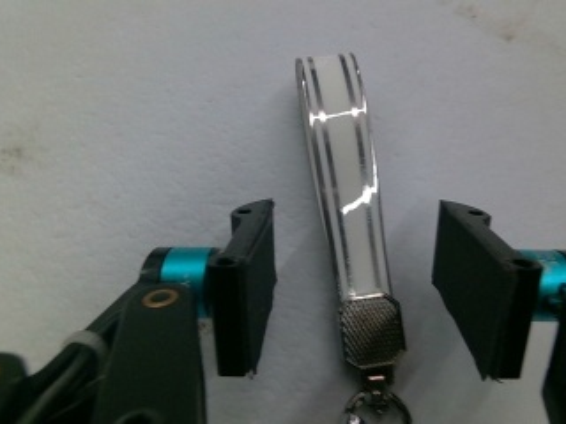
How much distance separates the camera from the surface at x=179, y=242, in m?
~0.117 meters

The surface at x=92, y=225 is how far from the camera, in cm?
~12.0 centimeters

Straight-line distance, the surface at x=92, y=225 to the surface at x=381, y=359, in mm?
~91 millimeters

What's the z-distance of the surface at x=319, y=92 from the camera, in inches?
~4.2 inches

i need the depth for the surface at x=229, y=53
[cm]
~13.7 centimeters

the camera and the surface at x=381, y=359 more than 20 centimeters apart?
Nope

